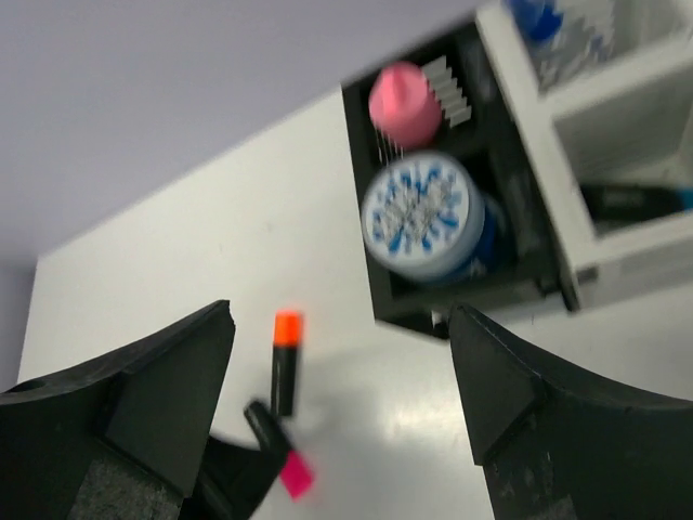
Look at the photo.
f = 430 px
(1) Distance from the end of the fingers to the black box @ (484, 143), please. Give it in mm. Leave out the unit.
Solution: 157
(2) Sideways distance, fingertips to the marker @ (297, 477)? Give it in mm. Leave out the unit. Count left as positive.
Solution: 48
(3) How much further along its pointing direction must the tool tip go to reach the level of the marker @ (297, 477)? Give it in mm. Leave out the unit.
Solution: 13
(4) how far left or right do the fingers have to go to be in line with the white box @ (614, 124)
Give it in mm. Leave out the unit. Use signs: + is left.
Solution: -155
(5) Determine the axial distance between the fingertips and the white box @ (614, 124). Give it in mm. Leave out the unit.
Solution: 136
